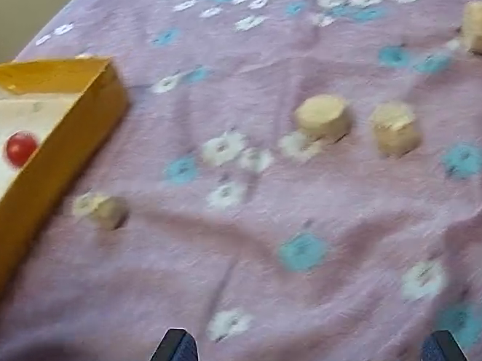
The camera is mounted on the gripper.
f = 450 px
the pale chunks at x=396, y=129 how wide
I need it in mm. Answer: approx. 24 millimetres
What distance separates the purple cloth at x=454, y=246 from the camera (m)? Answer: approx. 0.189 metres
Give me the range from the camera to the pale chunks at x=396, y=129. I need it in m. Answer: approx. 0.216 metres
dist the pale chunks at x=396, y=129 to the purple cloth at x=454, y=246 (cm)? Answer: approx. 6.6 centimetres
